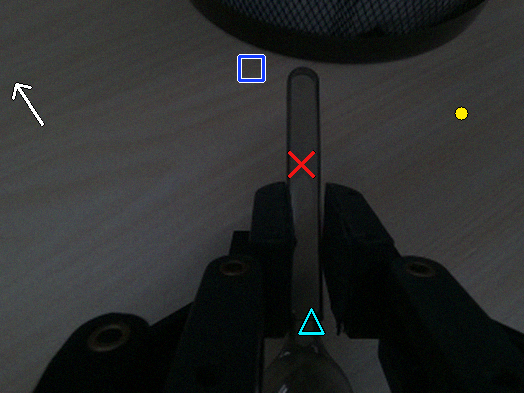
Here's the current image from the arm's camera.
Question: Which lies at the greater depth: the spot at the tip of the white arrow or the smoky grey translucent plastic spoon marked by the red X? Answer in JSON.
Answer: {"answer": "spot at the tip of the white arrow"}

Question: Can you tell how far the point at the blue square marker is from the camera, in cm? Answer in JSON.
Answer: {"answer_cm": 17.4}

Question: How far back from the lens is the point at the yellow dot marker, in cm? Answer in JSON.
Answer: {"answer_cm": 16.0}

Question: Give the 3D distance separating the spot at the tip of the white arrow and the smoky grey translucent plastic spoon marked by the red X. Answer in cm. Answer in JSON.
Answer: {"answer_cm": 15.2}

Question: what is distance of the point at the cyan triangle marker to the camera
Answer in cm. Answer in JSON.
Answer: {"answer_cm": 8.5}

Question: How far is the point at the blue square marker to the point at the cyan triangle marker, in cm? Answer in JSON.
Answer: {"answer_cm": 13.0}

